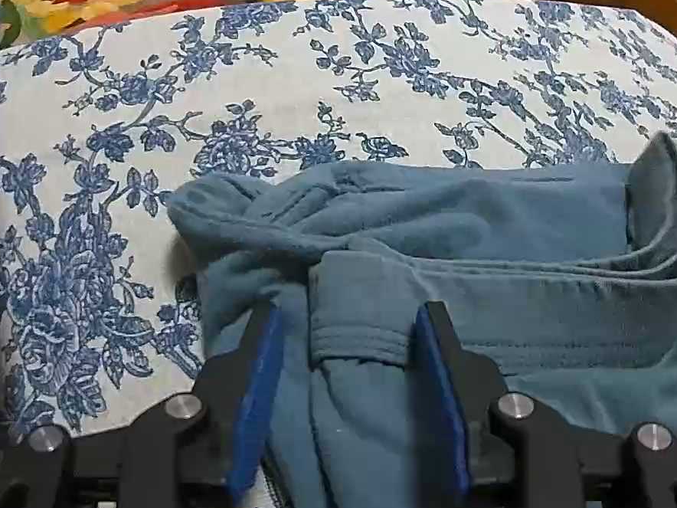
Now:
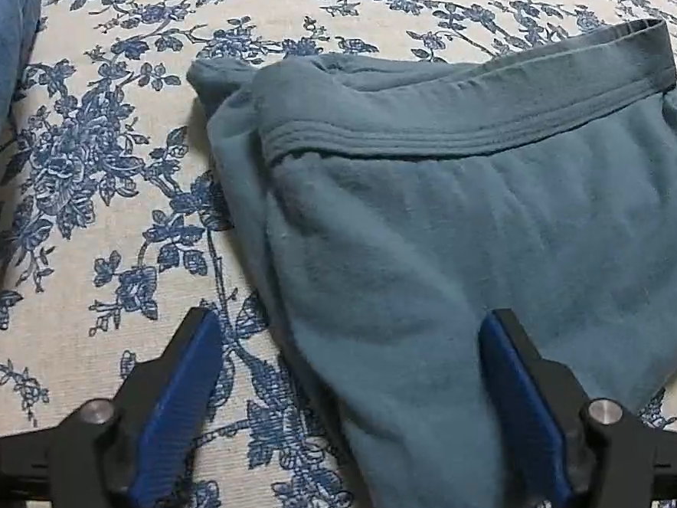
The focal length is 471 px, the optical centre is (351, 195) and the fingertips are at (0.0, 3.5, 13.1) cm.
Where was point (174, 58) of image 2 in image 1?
[167, 163]
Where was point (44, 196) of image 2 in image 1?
[35, 368]
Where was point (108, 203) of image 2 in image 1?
[118, 385]
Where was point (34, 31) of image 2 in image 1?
out of view
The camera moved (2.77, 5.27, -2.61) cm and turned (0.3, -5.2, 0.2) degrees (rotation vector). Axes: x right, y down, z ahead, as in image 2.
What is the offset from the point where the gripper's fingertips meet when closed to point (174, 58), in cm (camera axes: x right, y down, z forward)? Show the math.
In image 1: (167, 163)
Lens distortion: too large to triangulate
Depth ≈ 20.1 cm
Right of the camera ≈ -8.2 cm
Down from the camera ≈ -6.3 cm
From the fingertips = (right, down, depth) - fingertips = (-8.2, -6.3, 20.1) - (0.0, 3.5, 13.1) = (-8.2, -9.8, 7.0) cm
Between the fingers? no
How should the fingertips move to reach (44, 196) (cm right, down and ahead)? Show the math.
In image 1: (35, 368)
Lens distortion: too large to triangulate
Depth ≈ 14.6 cm
Right of the camera ≈ -11.2 cm
Down from the camera ≈ 0.1 cm
From the fingertips = (right, down, depth) - fingertips = (-11.2, 0.1, 14.6) - (0.0, 3.5, 13.1) = (-11.2, -3.4, 1.5) cm
Between the fingers? no
